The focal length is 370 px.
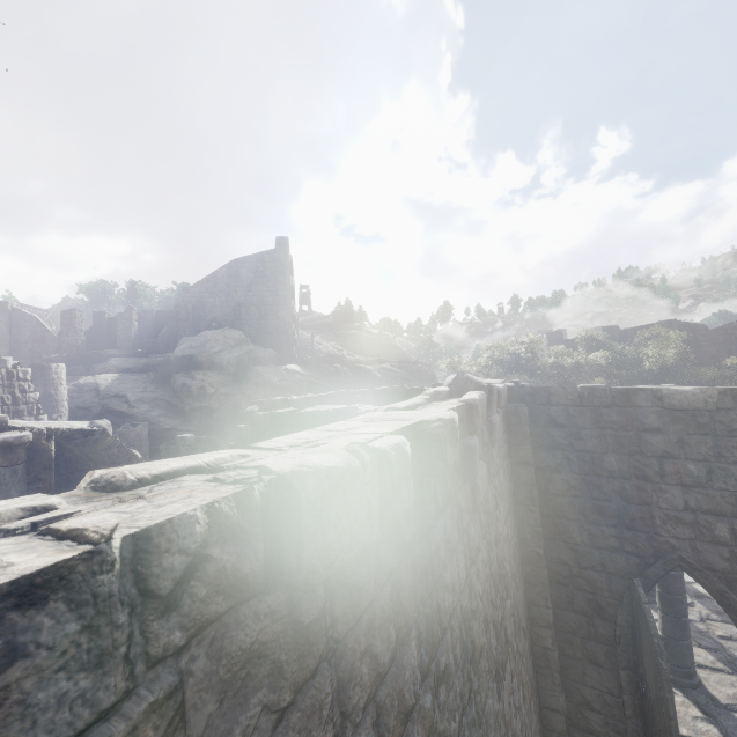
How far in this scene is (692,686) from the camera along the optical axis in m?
8.22

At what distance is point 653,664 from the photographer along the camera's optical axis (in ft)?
18.1

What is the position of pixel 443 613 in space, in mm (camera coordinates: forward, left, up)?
(2688, -547, -1785)

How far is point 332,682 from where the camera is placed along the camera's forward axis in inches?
55.3

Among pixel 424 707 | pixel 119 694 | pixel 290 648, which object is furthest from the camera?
pixel 424 707

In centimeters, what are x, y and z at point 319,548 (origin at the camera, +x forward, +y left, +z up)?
(120, 16, -59)

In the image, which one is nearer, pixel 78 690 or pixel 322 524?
pixel 78 690

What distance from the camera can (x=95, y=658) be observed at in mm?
708

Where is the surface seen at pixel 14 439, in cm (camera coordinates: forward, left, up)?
(739, 708, -142)

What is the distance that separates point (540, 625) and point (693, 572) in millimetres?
2586

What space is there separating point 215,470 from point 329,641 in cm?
78

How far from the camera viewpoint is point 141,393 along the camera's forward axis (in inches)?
1054

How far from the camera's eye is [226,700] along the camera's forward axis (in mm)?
969

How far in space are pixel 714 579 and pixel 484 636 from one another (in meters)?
4.62

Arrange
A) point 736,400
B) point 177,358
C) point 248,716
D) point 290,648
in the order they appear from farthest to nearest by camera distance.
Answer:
point 177,358, point 736,400, point 290,648, point 248,716

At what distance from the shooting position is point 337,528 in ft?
4.21

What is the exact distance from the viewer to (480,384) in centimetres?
469

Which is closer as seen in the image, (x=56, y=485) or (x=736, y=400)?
(x=736, y=400)

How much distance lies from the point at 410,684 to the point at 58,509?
205cm

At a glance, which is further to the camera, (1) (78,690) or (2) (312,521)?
(2) (312,521)

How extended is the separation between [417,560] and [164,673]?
5.62 ft

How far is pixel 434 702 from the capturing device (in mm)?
2376

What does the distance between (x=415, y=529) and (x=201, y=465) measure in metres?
1.42
